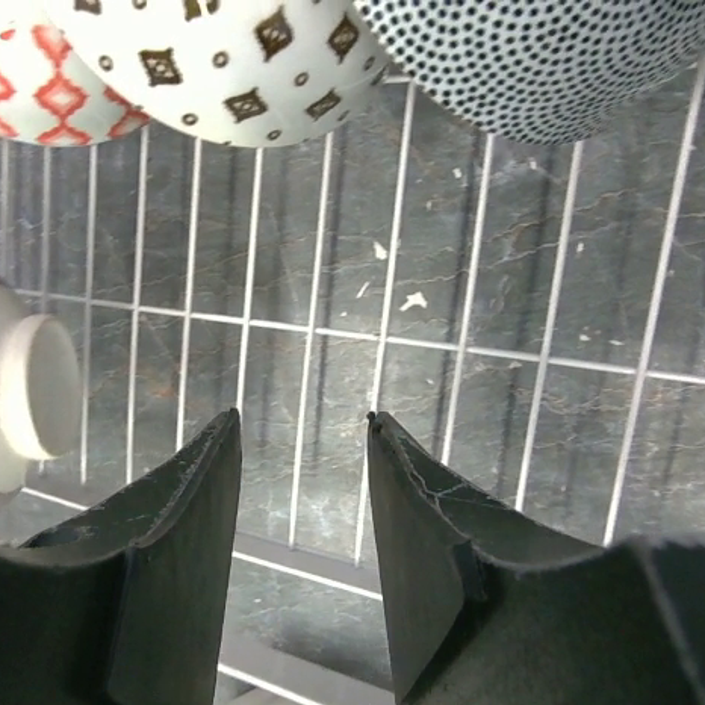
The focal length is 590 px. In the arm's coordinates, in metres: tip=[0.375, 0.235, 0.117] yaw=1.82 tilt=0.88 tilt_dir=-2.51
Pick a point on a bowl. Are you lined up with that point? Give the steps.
Bowl: pixel (254, 71)
Going straight down, the gripper lands at: (408, 384)
Error right in the picture ~ -0.011 m
Error up in the picture ~ 0.088 m
Picture right, in the arm's axes = (cos(yaw), sin(yaw)) = (cos(1.82), sin(1.82)) = (-0.247, 0.969)
Picture up, in the arm's axes = (-sin(yaw), cos(yaw)) = (-0.969, -0.247)
Move = error right * picture right + error up * picture up = -0.011 * (-0.247, 0.969) + 0.088 * (-0.969, -0.247) = (-0.083, -0.032) m
New position = tip + move = (0.375, 0.235) + (-0.083, -0.032) = (0.292, 0.203) m
Distance to move = sqrt((-0.083)**2 + (-0.032)**2) = 0.089 m
Lined up (within 0.02 m)? 0.089 >= 0.02, so no
